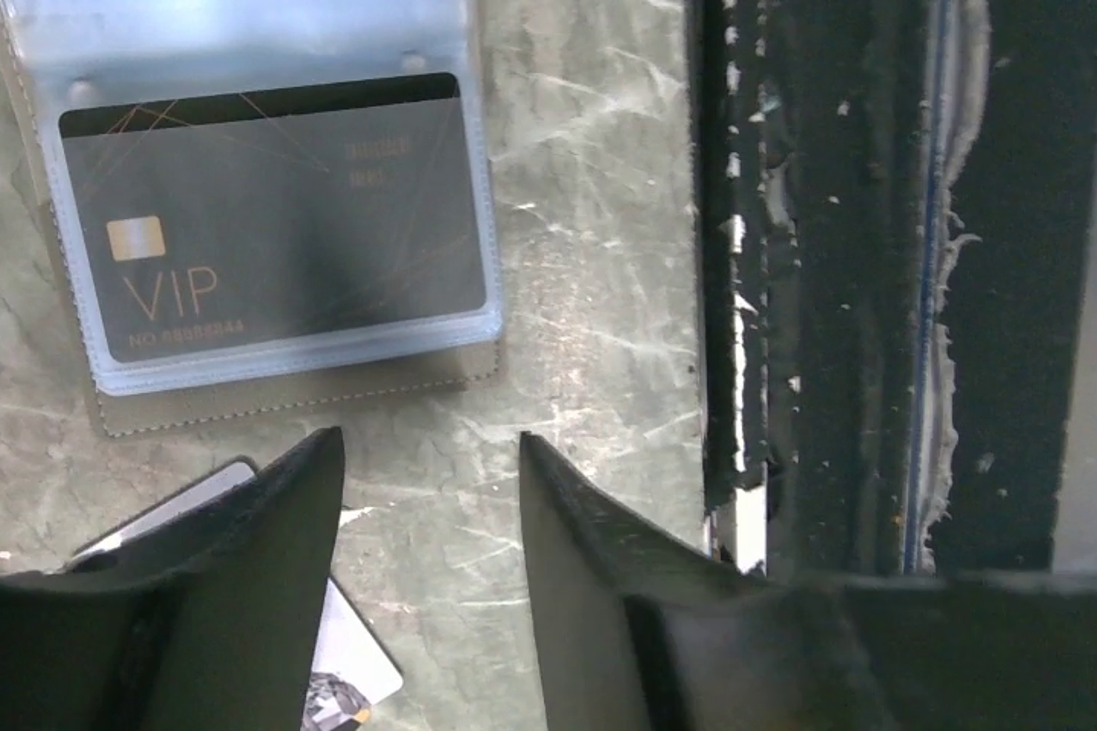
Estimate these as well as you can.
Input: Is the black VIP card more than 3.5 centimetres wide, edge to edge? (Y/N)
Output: Y.
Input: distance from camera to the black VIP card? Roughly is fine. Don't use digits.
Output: Fourteen centimetres.
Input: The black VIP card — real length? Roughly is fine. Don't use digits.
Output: Nine centimetres.
